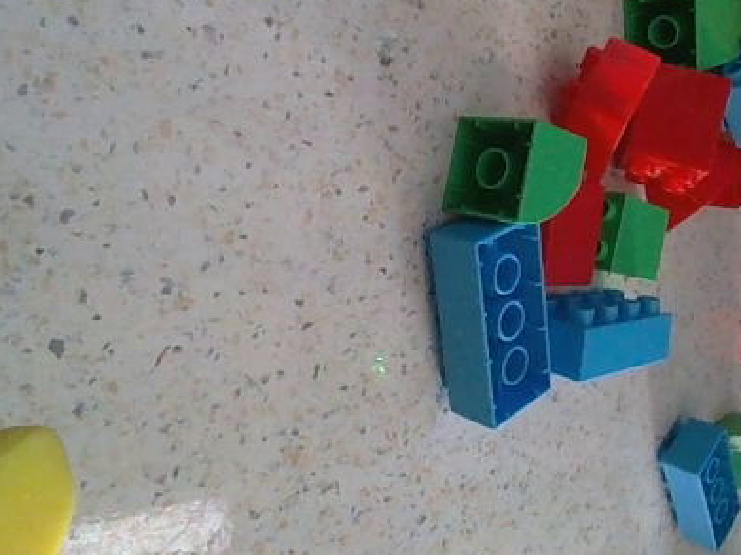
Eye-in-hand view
Which arrow key, right or left, moves a cursor on this image from the blue lego located at 486,264 toward the long blue brick located at 696,463?
Right
If you slide a sheet of paper up over the printed photo from its bottom edge, which of the long blue brick located at 696,463 or the blue lego located at 486,264 gets hidden first?
The long blue brick
Sweeping your gaze from the left side of the picture, which of the blue lego located at 486,264 or the long blue brick located at 696,463 would you notice earlier?
The blue lego
If you moved straight from the lens to each object at the same pace, which trip, to the blue lego located at 486,264 or the long blue brick located at 696,463, would be slower?
The long blue brick
